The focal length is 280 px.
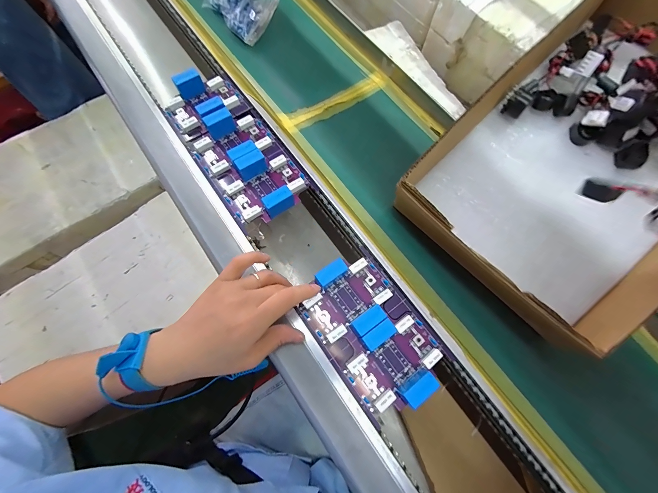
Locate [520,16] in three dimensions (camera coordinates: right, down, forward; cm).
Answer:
(27.1, -32.7, 39.7)

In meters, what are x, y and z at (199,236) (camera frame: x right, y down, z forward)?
(-0.165, -0.013, 0.357)

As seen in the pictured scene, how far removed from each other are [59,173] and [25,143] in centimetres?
10.1

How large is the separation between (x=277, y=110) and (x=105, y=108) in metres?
0.552

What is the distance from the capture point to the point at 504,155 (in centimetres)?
33.9

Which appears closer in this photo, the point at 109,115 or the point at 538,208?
the point at 538,208

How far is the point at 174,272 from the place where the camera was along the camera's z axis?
0.563m

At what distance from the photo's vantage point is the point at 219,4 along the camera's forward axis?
44.8 centimetres

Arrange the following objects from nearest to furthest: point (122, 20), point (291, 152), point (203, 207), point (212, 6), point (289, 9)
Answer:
point (203, 207), point (291, 152), point (212, 6), point (289, 9), point (122, 20)

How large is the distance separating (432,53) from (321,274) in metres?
0.459

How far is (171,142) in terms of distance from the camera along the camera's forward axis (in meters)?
0.374

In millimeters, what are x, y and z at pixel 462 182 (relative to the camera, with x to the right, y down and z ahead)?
(162, -78, 340)

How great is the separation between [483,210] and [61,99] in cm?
110.9

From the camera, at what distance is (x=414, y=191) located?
0.944 feet

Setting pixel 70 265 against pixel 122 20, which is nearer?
pixel 70 265

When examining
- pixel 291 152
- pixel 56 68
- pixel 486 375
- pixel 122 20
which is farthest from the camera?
pixel 122 20

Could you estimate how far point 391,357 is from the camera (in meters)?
0.303

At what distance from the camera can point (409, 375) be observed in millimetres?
297

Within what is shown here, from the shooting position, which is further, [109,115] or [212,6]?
[109,115]

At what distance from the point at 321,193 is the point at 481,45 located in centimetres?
33.6

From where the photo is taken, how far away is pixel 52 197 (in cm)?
59.8

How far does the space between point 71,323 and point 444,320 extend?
25.41 inches

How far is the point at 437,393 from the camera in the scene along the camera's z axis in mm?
383
